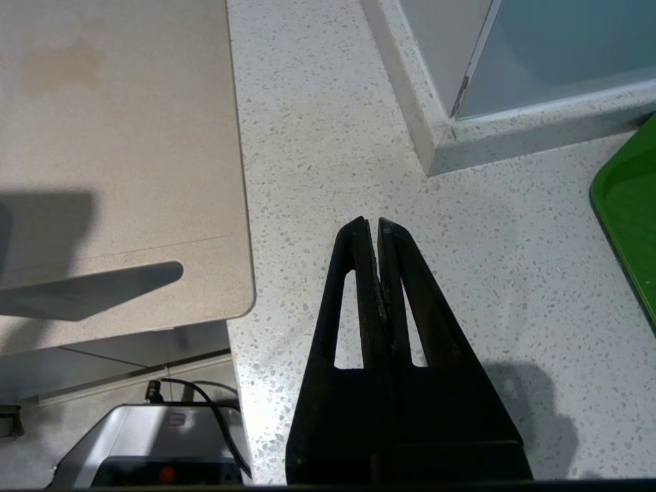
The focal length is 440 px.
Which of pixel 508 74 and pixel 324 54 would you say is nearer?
pixel 508 74

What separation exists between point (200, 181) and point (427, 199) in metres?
0.192

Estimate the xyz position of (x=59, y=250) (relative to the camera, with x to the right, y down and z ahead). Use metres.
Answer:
(-0.219, 0.004, 0.359)

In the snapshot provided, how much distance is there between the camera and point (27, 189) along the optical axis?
0.375 meters

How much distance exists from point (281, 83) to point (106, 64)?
0.164 meters

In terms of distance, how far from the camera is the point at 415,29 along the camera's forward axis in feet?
1.154

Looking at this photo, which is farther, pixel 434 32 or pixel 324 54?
pixel 324 54

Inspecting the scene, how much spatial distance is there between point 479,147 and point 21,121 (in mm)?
398

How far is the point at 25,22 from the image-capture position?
431 mm

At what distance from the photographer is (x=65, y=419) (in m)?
1.169

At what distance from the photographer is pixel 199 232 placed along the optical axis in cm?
36.2

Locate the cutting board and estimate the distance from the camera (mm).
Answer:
(85,171), 379 mm

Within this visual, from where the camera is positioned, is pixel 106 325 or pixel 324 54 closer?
pixel 106 325

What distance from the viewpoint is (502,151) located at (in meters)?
0.361

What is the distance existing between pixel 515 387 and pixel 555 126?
202mm

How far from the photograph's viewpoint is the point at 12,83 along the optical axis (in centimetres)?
40.7

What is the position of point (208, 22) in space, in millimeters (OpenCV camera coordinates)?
(-118, -221, 436)

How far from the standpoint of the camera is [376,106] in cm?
39.8
